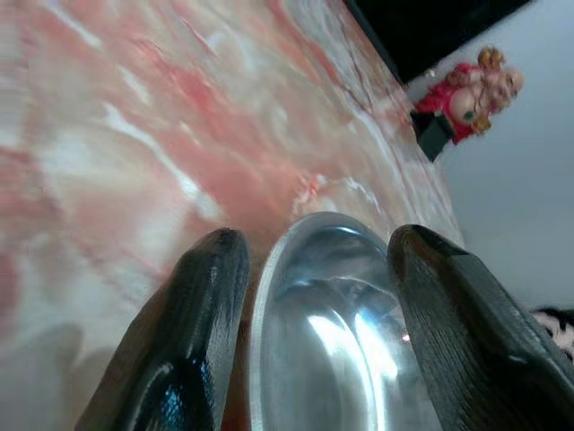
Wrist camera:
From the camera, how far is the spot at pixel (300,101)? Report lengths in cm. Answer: 33.5
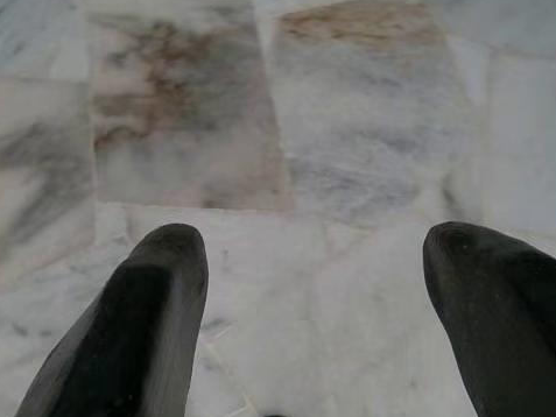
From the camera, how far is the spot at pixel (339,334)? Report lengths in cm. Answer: 68.7
